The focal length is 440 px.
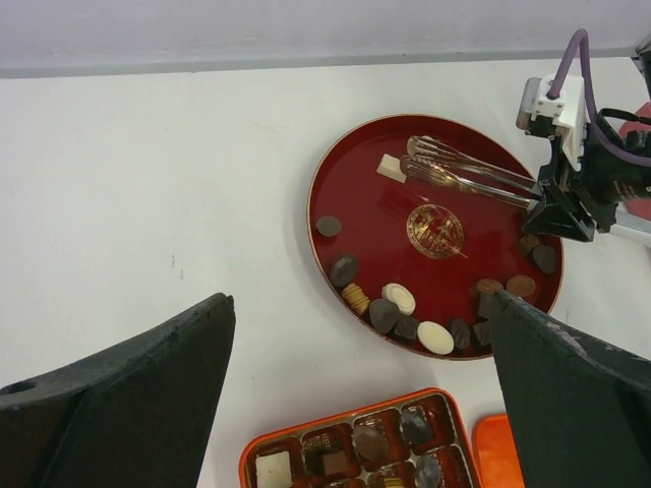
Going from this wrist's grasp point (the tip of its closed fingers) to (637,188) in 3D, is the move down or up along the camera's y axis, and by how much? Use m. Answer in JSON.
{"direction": "up", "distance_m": 0.066}

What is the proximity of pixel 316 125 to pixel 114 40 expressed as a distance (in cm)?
24.4

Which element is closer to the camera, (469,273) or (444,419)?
(444,419)

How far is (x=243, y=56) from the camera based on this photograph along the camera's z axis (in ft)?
1.867

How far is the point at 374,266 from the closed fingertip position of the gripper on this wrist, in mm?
318

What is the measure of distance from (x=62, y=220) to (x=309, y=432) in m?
0.305

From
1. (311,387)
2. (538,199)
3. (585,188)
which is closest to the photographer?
(585,188)

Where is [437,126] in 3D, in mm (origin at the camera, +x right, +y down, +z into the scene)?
(142, -148, 543)

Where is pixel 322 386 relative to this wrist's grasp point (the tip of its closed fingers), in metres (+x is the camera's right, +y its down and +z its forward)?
(-0.014, 0.114, 0.262)

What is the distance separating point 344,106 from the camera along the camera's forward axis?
1.826ft

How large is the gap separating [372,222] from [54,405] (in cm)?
43.3

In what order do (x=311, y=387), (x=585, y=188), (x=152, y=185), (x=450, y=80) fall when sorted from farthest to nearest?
(x=450, y=80) → (x=152, y=185) → (x=311, y=387) → (x=585, y=188)

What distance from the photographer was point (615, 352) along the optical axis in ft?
0.285

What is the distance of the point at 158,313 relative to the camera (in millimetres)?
416

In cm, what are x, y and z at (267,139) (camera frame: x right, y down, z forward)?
(-6.6, -12.0, 51.6)

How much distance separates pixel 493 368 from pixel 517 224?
0.183 meters

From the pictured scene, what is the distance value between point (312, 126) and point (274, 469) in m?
0.370

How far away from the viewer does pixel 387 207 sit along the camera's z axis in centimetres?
49.8

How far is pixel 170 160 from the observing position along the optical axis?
484 millimetres

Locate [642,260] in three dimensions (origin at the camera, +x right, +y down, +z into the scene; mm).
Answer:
(413, 22, 533)

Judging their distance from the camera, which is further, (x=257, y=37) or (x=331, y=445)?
(x=257, y=37)

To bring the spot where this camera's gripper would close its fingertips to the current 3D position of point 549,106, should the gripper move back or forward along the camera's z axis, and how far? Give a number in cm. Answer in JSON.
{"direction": "forward", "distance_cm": 18.2}

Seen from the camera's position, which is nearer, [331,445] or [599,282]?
[331,445]

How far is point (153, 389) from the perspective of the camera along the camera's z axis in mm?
94

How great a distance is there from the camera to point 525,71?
0.647 m

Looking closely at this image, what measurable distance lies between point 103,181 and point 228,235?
136mm

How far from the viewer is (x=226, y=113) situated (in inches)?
20.56
